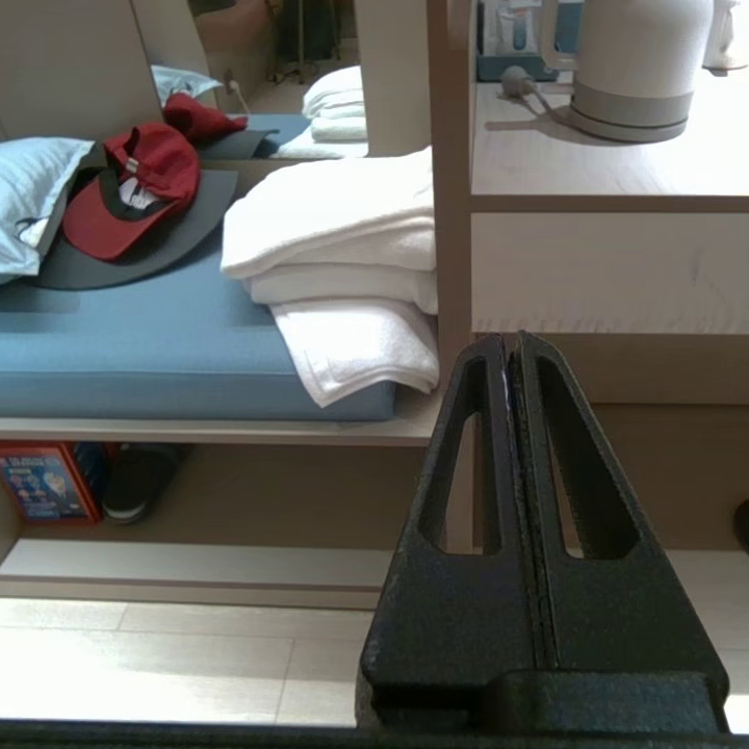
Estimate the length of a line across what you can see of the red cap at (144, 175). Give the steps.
Actual span ≈ 23.9 cm
Edges: (64, 233), (189, 143)
Span in pixels = √((189 - 64)² + (233 - 143)²) = 154 px
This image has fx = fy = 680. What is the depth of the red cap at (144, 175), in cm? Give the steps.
Distance = focal length · actual span / span in pixels = 680 · 23.9 / 154 = 105.5 cm
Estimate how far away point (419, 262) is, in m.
0.896
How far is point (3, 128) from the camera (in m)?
1.163
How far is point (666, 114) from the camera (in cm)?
74.6
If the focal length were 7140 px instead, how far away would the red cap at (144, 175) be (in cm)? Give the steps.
Distance = focal length · actual span / span in pixels = 7140 · 23.9 / 154 = 1108.1 cm
